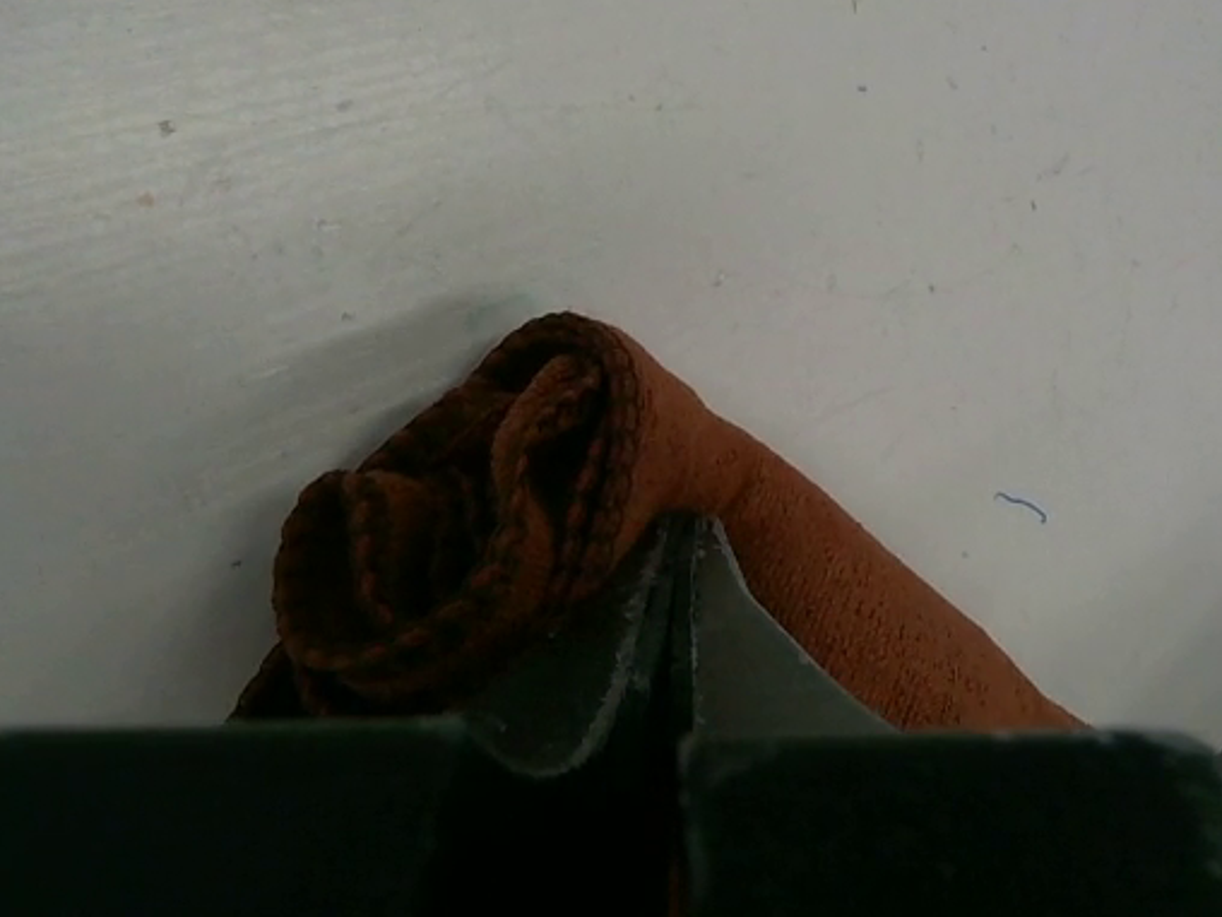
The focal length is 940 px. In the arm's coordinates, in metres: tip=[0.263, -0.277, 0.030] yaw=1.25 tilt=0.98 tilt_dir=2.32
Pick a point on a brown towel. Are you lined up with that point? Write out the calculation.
Brown towel: at (429, 559)
Spot straight below the gripper: (607, 508)
Offset right in the image ≈ -0.037 m
Offset up in the image ≈ -0.002 m
Image right, in the arm's axes = (cos(yaw), sin(yaw)) = (cos(1.25), sin(1.25)) = (0.315, 0.949)
Image up, in the arm's axes = (-sin(yaw), cos(yaw)) = (-0.949, 0.315)
Move = offset right × image right + offset up × image up = -0.037 × (0.315, 0.949) + (-0.002) × (-0.949, 0.315) = (-0.010, -0.036) m
New position = tip + move = (0.263, -0.277) + (-0.010, -0.036) = (0.253, -0.313) m
Distance to move = √((-0.010)² + (-0.036)²) = 0.037 m
Lined up (within 0.02 m)? 0.037 ≥ 0.02, so no
